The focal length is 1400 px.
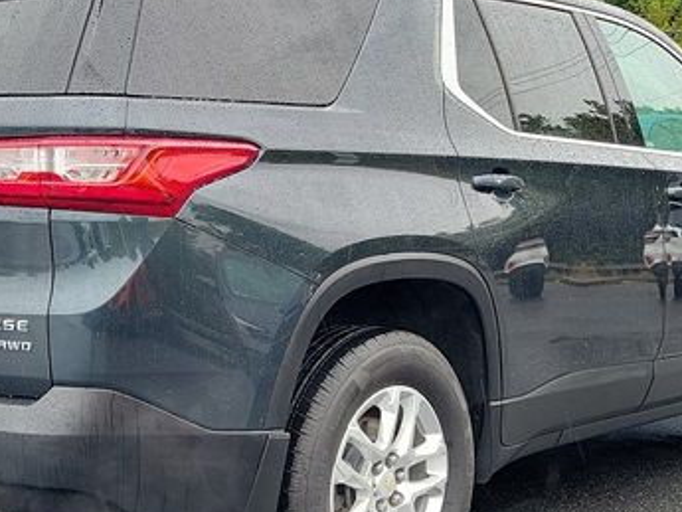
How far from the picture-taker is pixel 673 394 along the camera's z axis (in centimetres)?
499

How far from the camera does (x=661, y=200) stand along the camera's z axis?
487 cm

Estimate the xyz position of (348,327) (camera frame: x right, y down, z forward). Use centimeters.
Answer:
(2, 19, 375)

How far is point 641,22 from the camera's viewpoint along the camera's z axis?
5.21 metres

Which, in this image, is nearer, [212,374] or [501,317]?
[212,374]

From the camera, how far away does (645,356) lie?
475 centimetres

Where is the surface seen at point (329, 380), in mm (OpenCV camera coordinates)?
(-30, 315, 3546)

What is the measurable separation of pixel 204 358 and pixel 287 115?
66 cm

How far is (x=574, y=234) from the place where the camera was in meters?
4.38

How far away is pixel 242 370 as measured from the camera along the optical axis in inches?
130

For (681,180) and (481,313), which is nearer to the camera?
(481,313)

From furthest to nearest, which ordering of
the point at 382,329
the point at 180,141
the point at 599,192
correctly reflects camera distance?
the point at 599,192
the point at 382,329
the point at 180,141

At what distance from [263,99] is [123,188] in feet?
1.64

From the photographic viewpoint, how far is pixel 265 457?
336 cm

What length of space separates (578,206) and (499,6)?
668mm

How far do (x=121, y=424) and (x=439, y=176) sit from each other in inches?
48.2

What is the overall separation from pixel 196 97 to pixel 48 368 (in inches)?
28.6

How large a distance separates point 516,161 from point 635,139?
0.85 m

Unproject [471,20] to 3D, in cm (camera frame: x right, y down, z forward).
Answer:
(39, -70, 425)

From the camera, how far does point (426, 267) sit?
12.4ft

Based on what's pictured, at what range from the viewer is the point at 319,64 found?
3.66 metres

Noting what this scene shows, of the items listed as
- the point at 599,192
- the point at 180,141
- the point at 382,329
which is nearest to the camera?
the point at 180,141

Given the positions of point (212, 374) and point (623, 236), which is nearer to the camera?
point (212, 374)
